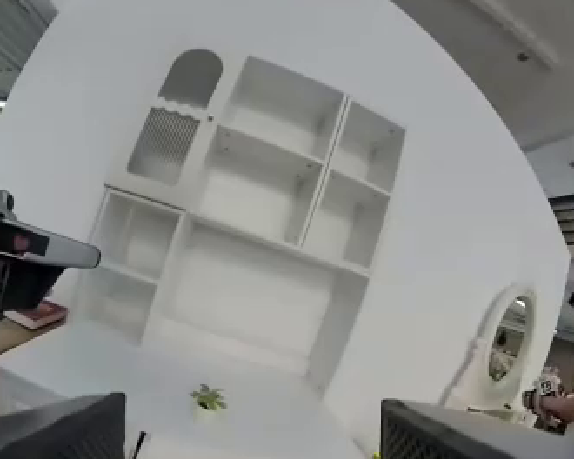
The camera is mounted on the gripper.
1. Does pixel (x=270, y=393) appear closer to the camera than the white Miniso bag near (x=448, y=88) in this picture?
I can't find the white Miniso bag in this picture.
